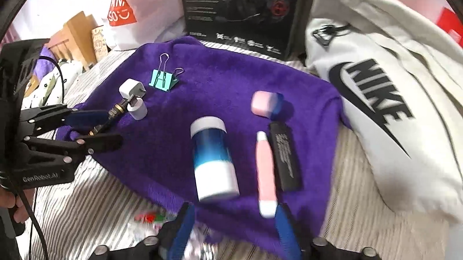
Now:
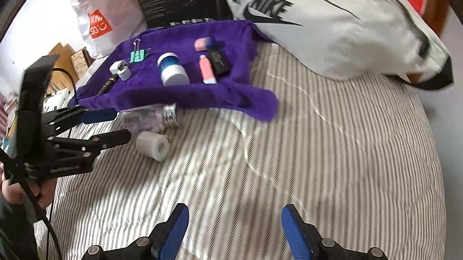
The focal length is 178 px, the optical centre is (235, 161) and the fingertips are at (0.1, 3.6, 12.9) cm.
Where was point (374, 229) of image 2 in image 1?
out of view
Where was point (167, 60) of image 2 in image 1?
[208, 137]
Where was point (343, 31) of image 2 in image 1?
[444, 196]
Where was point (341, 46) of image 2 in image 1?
[430, 205]
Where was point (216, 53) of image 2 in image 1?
[283, 139]
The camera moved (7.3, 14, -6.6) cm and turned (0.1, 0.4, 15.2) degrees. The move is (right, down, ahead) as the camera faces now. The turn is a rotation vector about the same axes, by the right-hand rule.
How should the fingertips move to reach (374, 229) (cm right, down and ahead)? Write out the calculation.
In image 1: out of view, so can't triangulate
Estimated depth ≈ 13.8 cm
Right of the camera ≈ 14.9 cm
Down from the camera ≈ 7.4 cm
From the fingertips = (right, down, depth) - fingertips = (14.9, 7.4, 13.8) - (0.1, 3.6, 12.9) = (14.8, 3.8, 0.9) cm
Between the fingers? no
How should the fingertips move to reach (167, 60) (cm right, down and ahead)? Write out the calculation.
In image 1: (208, 137)
Lens distortion: too large to triangulate
Estimated depth ≈ 22.3 cm
Right of the camera ≈ -10.3 cm
Down from the camera ≈ -15.2 cm
From the fingertips = (right, down, depth) - fingertips = (-10.3, -15.2, 22.3) - (0.1, 3.6, 12.9) = (-10.4, -18.8, 9.4) cm
Between the fingers? no
